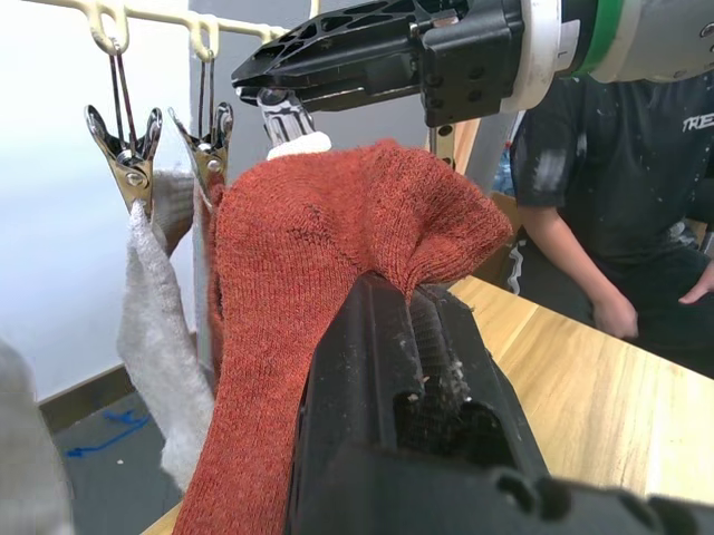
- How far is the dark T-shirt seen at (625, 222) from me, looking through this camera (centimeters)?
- In this image, the depth of the dark T-shirt seen at (625, 222) is roughly 87.4cm.
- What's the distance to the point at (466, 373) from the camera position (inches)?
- Along the camera's viewing axis, the point at (466, 373) is 2.6in out.
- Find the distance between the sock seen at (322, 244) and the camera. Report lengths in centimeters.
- In camera coordinates, the sock seen at (322, 244) has a depth of 10.7cm.
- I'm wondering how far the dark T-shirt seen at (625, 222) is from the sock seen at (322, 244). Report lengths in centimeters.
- Going straight from the sock seen at (322, 244) to the dark T-shirt seen at (625, 222) covers 95.0cm.
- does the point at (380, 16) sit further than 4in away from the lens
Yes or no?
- yes
